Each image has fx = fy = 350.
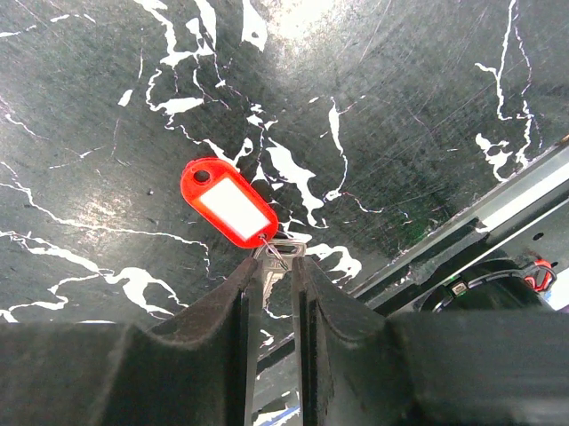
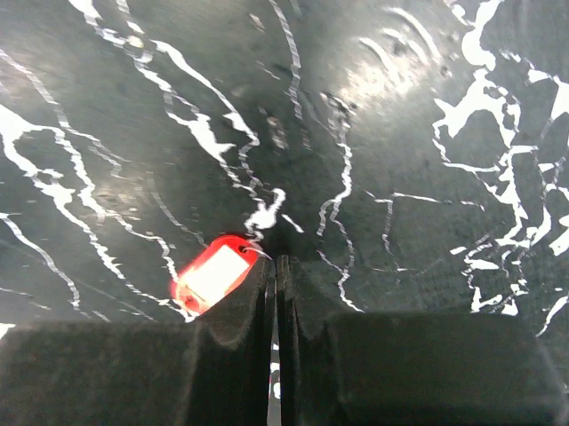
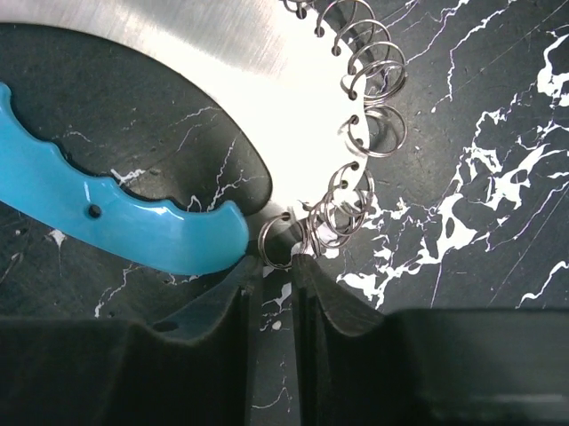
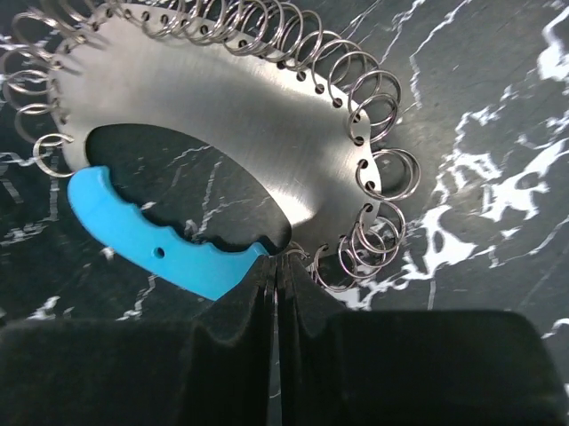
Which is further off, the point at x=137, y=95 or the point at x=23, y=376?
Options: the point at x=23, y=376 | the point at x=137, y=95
the point at x=137, y=95
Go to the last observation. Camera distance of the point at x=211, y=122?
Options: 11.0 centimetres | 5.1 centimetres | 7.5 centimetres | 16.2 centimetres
16.2 centimetres
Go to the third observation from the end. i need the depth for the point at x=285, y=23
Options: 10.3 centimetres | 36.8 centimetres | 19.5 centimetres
10.3 centimetres
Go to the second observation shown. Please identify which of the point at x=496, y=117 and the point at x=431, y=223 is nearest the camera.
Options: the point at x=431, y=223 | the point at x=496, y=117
the point at x=496, y=117
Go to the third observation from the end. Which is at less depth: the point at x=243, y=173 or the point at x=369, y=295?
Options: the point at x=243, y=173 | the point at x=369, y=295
the point at x=243, y=173
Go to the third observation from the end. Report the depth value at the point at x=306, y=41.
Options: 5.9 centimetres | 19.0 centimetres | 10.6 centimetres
10.6 centimetres
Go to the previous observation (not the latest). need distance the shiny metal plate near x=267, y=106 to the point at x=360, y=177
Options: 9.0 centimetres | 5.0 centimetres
5.0 centimetres
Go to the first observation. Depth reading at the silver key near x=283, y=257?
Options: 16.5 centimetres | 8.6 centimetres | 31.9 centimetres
16.5 centimetres
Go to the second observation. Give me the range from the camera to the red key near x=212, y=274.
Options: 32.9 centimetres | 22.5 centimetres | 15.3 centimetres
15.3 centimetres
